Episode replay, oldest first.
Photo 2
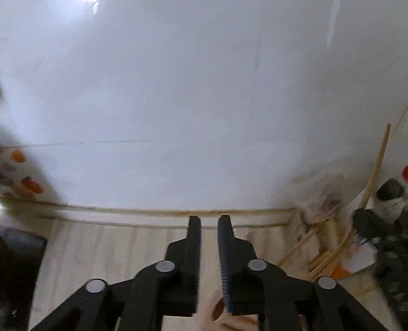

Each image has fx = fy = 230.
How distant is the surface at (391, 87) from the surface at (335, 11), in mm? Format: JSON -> {"result_mm": 149}
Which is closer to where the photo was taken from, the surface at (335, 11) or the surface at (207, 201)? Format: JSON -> {"result": "surface at (335, 11)"}
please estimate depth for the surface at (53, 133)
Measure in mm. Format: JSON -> {"result_mm": 301}
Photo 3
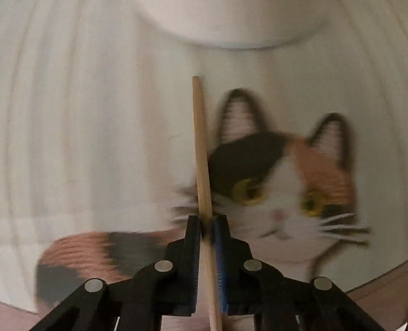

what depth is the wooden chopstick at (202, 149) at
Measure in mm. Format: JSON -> {"result_mm": 122}
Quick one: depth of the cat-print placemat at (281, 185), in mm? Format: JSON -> {"result_mm": 119}
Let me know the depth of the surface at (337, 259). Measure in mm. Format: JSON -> {"result_mm": 112}
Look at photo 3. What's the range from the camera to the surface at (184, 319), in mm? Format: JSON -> {"result_mm": 116}
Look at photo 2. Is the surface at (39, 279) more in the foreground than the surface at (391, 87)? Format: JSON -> {"result": false}
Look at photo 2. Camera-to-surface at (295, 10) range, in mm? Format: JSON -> {"result_mm": 177}
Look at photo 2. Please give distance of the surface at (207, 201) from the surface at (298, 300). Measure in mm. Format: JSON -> {"result_mm": 370}
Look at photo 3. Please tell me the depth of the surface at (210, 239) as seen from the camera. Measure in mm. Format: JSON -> {"result_mm": 117}
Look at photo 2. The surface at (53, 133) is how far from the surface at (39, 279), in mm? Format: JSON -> {"result_mm": 353}
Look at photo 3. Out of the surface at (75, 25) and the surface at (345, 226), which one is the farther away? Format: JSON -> {"result": "surface at (75, 25)"}
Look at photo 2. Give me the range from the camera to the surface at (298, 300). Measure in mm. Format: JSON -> {"result_mm": 63}
